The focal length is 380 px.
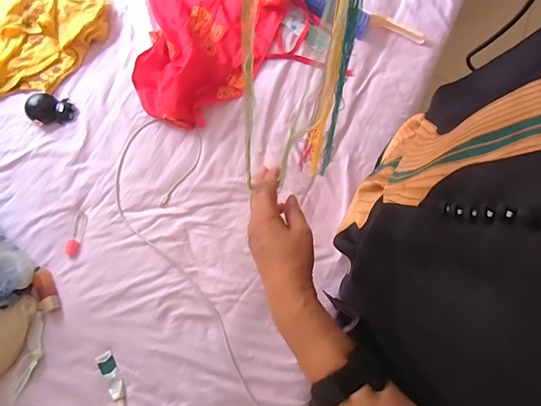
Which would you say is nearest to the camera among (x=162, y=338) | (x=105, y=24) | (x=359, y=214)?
(x=359, y=214)

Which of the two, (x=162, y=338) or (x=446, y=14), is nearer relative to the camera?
(x=162, y=338)

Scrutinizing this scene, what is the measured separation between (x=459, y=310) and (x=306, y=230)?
0.178m

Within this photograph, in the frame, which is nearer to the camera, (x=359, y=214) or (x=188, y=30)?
(x=359, y=214)

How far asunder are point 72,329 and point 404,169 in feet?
2.195

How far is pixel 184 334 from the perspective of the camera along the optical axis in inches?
28.45

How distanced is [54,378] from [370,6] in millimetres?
999

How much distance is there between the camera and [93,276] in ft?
2.468

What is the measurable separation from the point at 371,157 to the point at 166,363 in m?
0.557

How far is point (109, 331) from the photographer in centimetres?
72.7

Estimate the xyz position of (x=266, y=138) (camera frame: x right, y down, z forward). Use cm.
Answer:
(-0.8, -14.0, 82.4)

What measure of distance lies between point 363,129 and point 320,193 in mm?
171

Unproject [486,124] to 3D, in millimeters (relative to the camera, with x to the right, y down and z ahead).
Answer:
(144, -52, 246)

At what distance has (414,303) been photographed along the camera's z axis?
0.958ft

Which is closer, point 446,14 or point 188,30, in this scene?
point 188,30

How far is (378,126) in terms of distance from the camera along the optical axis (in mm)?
812

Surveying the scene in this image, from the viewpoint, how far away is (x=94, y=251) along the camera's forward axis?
76.6 cm

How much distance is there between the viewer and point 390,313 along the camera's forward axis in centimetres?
32.6

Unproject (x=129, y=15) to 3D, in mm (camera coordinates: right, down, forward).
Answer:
(-332, -445, 897)

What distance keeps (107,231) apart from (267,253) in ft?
1.665

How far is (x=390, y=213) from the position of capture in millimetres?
333

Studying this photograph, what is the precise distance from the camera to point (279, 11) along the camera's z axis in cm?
87.1

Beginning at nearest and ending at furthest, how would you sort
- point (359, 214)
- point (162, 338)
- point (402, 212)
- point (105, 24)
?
point (402, 212) → point (359, 214) → point (162, 338) → point (105, 24)
